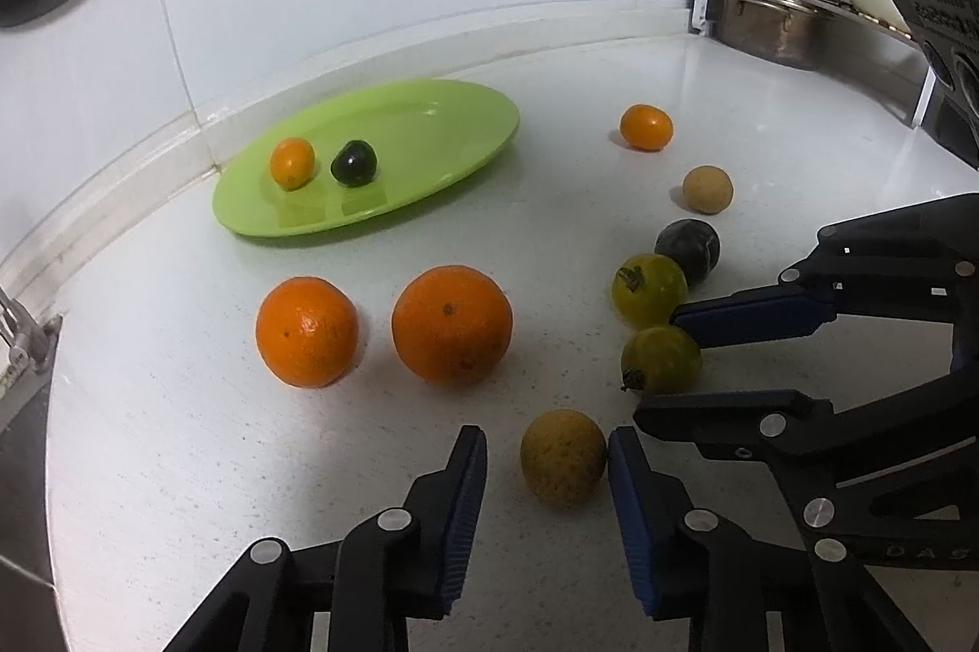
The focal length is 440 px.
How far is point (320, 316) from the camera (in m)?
0.137
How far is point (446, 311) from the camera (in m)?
0.135
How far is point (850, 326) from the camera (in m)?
0.173
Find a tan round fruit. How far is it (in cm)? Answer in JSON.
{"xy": [561, 446], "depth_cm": 11.6}
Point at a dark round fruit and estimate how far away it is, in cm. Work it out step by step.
Location: (688, 243)
Edge pixels: (668, 224), (712, 268)
Apparent span = sqrt((712 - 668)^2 + (268 - 224)^2) = 62 px
Physical span ≈ 2.6 cm
Distance from the camera = focal length * physical span / apparent span = 440 * 2.6 / 62 = 18.5 cm
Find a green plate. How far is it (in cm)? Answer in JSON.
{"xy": [430, 133], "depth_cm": 28.1}
